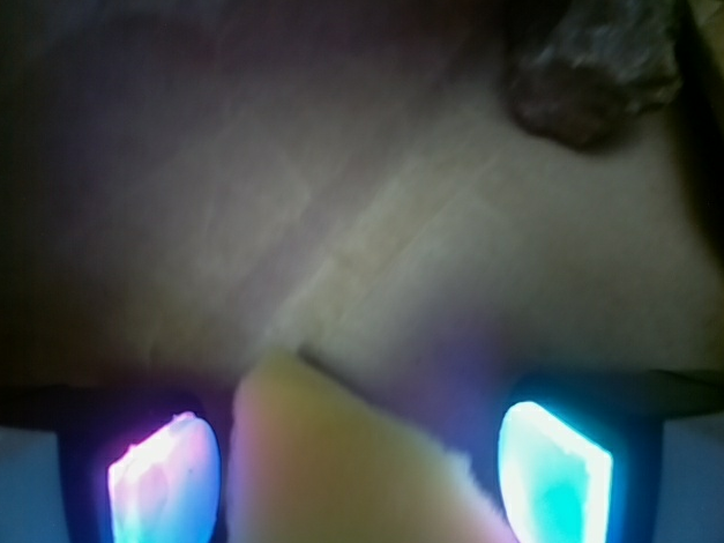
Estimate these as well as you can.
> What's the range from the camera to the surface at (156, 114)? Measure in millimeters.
55 mm from the camera.
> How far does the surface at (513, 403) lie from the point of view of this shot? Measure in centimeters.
7.0 cm.
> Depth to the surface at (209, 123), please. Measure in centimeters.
It's about 6.1 cm away.
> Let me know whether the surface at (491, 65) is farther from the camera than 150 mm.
No.
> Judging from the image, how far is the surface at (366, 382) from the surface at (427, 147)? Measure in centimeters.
Roughly 5.1 cm in a straight line.
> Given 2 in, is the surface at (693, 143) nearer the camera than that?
No.
